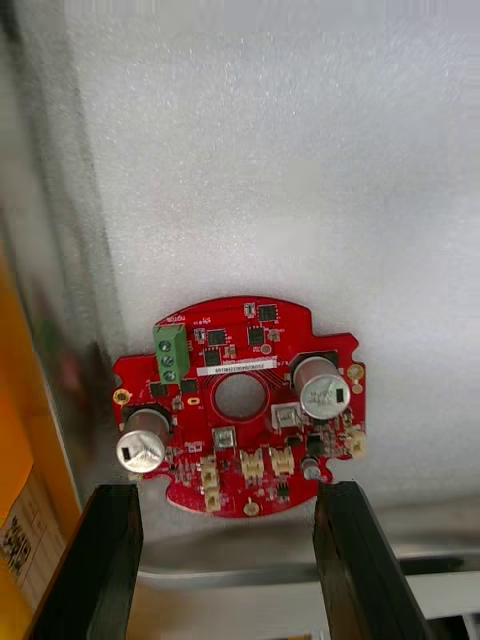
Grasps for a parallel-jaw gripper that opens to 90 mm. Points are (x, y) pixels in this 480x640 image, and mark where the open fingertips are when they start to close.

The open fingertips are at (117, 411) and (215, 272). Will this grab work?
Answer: No

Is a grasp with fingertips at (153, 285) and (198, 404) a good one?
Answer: Yes

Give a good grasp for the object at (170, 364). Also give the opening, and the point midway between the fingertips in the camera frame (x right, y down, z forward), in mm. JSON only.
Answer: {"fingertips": [[127, 358], [221, 338]], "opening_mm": 32, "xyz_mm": [-19, 13, 132]}

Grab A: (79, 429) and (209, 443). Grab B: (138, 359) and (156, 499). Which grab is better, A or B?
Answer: A

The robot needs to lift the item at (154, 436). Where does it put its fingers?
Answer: [[91, 421], [197, 445]]

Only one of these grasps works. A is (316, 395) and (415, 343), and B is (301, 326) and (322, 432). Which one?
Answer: B

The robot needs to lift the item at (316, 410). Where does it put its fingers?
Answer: [[266, 407], [364, 352]]

